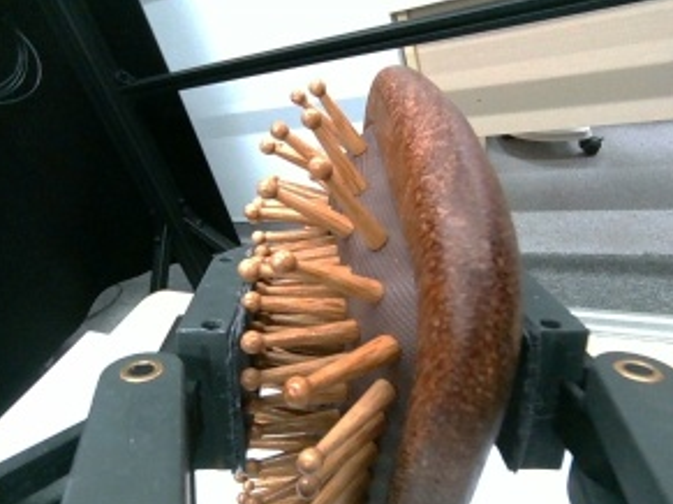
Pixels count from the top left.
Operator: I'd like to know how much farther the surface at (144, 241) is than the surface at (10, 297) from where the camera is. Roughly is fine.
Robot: Approximately 1 foot.
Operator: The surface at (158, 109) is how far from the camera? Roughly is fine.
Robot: Approximately 4 feet.
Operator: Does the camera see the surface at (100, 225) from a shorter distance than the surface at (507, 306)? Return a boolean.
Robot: False
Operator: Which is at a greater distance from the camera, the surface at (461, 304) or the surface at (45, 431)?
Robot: The surface at (45, 431).
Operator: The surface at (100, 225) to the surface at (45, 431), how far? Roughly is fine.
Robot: Approximately 4 feet.
